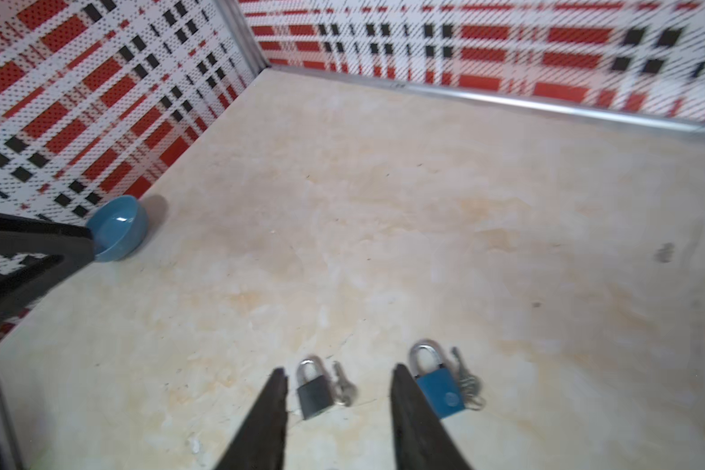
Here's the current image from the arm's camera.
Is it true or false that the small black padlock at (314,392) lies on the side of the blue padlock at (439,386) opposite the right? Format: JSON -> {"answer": "true"}
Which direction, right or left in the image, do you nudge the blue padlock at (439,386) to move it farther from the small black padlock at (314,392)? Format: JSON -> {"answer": "right"}
